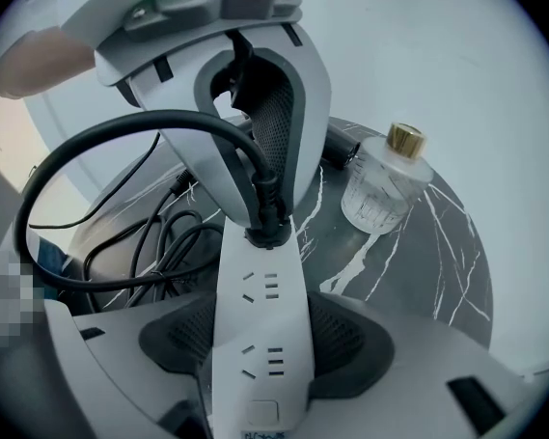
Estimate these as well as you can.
Q1. is the spot at (259, 270) closer than 0.04 meters to the camera
Yes or no?
A1. No

Q2. At what distance from the camera does the spot at (267, 336) appear?
A2. 0.07 meters

Q3. Are the camera and the spot at (229, 225) separated by more than 0.044 meters? Yes or no?
A3. Yes

Q4. Need depth of the spot at (256, 310) from the camera.
A4. 0.08 meters

